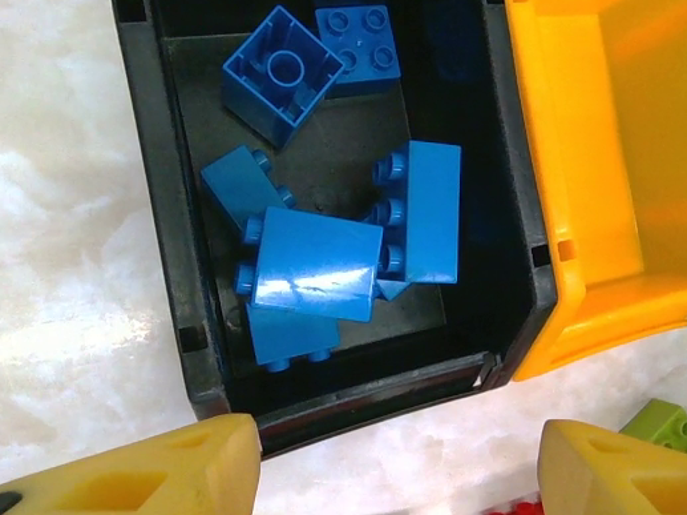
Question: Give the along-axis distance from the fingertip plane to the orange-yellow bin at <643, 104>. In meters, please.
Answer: Roughly 0.203 meters.

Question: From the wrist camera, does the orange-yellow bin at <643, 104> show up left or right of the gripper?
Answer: Right.

